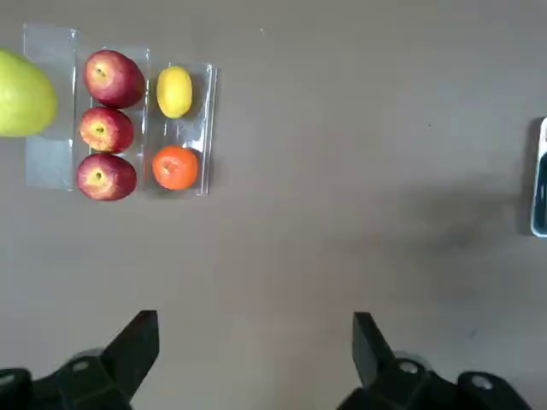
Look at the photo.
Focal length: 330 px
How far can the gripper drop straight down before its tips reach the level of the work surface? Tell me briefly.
I'd estimate 0.468 m.
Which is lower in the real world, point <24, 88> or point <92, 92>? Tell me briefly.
Point <92, 92> is lower.
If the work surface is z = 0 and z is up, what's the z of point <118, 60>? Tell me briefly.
Its height is 0.146 m.
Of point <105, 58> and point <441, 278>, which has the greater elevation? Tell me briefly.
Point <105, 58> is higher.
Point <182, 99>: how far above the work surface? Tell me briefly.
It's 0.069 m up.
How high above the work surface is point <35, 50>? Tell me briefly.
It's 0.144 m up.
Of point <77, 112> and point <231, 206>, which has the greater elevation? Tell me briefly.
It's point <77, 112>.
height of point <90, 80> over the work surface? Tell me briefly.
It's 0.156 m up.
